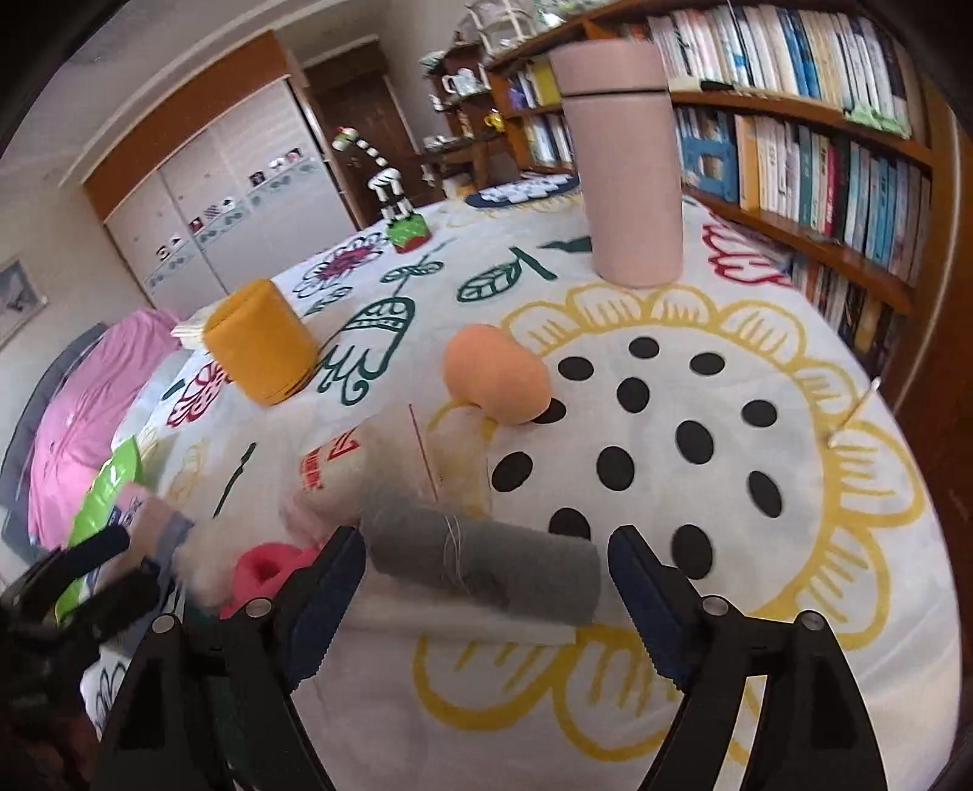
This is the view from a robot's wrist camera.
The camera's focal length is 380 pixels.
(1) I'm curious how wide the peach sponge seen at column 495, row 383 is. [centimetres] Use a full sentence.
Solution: The width across the peach sponge seen at column 495, row 383 works out to 3.6 cm.
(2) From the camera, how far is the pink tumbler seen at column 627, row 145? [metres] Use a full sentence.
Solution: The distance between the lens and the pink tumbler seen at column 627, row 145 is 0.146 m.
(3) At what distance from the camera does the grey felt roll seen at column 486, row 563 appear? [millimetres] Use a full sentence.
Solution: The grey felt roll seen at column 486, row 563 lies at roughly 116 mm from the camera.
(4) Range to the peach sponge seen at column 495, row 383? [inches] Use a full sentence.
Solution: The peach sponge seen at column 495, row 383 sits 6.3 in from the camera.
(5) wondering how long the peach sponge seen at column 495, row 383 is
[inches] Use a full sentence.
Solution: Tip to tip, the peach sponge seen at column 495, row 383 measures about 2.1 in.
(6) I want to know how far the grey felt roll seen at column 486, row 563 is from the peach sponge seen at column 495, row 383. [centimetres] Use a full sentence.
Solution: The vector from the grey felt roll seen at column 486, row 563 to the peach sponge seen at column 495, row 383 has a length of 7.7 cm.
